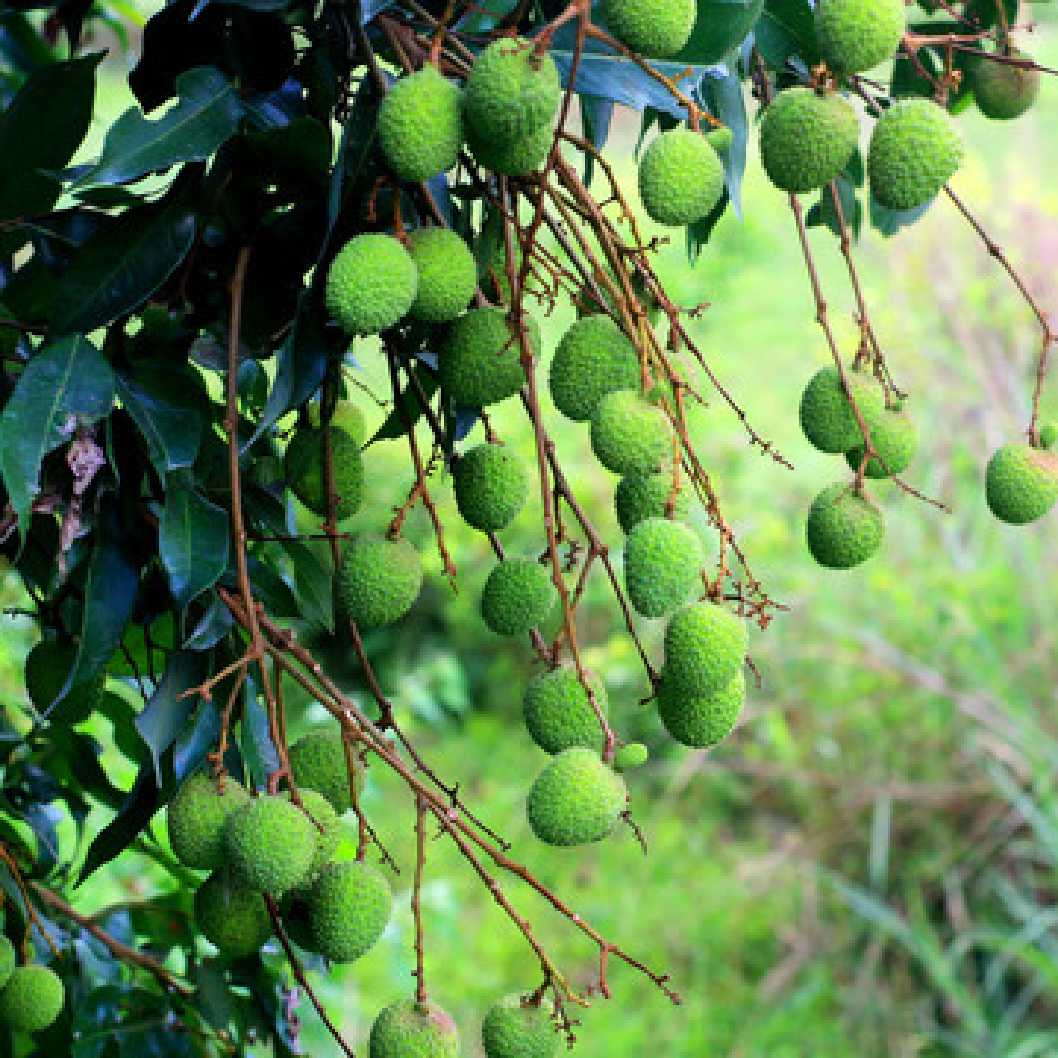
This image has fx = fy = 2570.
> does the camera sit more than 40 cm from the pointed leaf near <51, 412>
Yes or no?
Yes
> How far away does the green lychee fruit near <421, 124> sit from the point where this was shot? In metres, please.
Maybe 0.717 m.
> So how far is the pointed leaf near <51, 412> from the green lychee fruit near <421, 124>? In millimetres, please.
It's about 137 mm.
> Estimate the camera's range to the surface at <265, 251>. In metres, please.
It's 0.803 m away.
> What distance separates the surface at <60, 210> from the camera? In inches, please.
The depth is 31.2 in.
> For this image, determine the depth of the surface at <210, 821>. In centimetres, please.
Depth: 76.8 cm.
